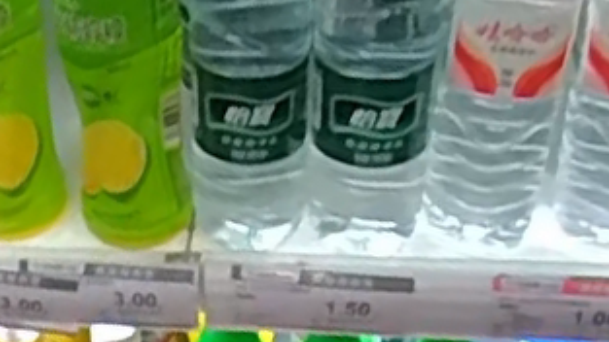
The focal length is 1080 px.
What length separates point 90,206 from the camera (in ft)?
2.014

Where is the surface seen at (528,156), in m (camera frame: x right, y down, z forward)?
(0.118, -0.008, 0.594)

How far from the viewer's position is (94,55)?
1.799ft

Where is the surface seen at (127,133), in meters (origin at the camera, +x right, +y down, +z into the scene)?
(-0.095, -0.020, 0.578)

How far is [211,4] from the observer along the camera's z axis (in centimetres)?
58.0

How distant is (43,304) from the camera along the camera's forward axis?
24.23 inches

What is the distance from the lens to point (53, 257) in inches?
24.06

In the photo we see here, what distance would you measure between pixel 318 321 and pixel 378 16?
0.595 feet

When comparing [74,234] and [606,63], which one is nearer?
[606,63]

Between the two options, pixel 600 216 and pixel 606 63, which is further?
pixel 600 216

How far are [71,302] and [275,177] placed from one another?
13.8 centimetres

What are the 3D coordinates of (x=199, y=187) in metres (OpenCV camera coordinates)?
(-0.061, 0.010, 0.627)

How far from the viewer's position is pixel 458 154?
602 mm

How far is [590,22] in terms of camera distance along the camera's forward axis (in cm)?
54.5

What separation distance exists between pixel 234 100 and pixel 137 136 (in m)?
0.061

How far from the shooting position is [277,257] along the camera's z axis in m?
0.607

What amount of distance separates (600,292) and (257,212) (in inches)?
7.56

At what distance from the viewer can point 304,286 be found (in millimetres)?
610

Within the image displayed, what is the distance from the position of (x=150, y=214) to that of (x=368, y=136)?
13.1 centimetres

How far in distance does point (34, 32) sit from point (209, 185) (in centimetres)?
13.7
